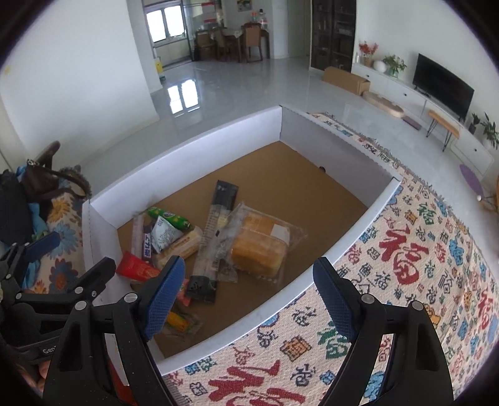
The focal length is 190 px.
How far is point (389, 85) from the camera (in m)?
1.586
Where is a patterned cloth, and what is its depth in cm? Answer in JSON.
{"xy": [265, 367], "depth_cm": 19.5}
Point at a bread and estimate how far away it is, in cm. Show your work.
Location: (259, 250)
Edge pixels: (250, 273), (271, 217)
Size in pixels = √((271 - 250)² + (273 - 217)²) = 60 px
Actual size ≈ 8.2 cm
Distance = focal length · actual size / size in pixels = 190 · 8.2 / 60 = 26.0 cm
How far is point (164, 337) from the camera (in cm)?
21.8
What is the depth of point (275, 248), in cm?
23.9
